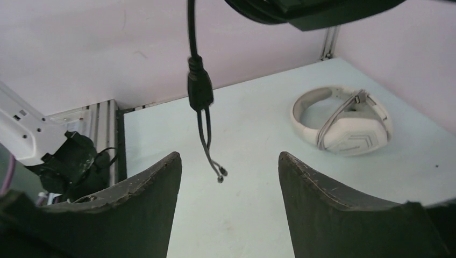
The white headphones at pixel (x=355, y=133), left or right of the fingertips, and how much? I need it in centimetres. 23.3 to the right
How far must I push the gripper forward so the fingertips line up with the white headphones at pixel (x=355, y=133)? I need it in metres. 0.183
